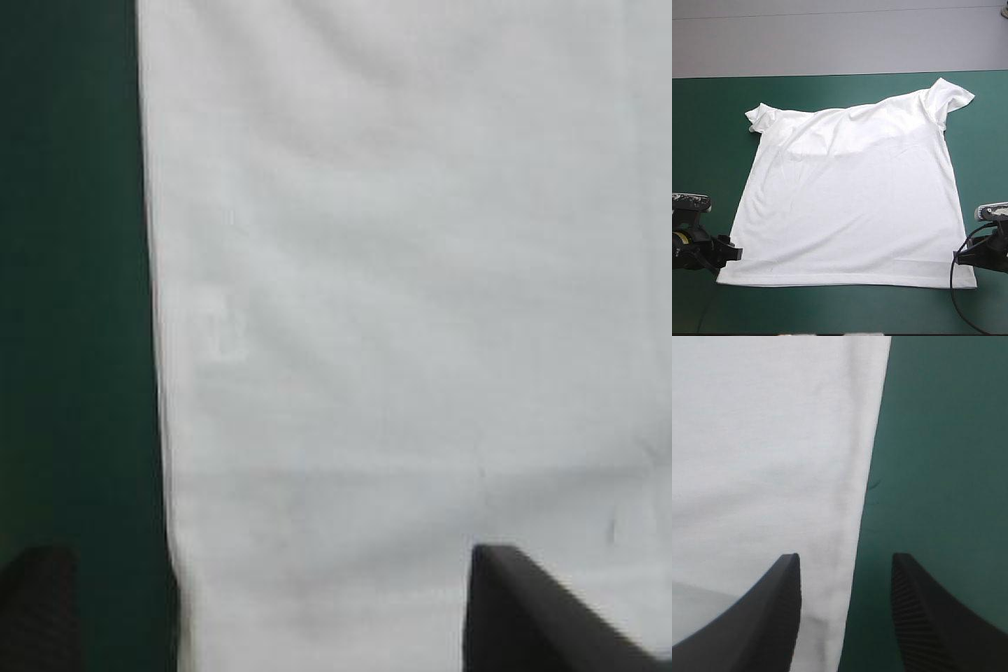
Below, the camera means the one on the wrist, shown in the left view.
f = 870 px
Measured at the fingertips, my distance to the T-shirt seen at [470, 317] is 0.12 m.
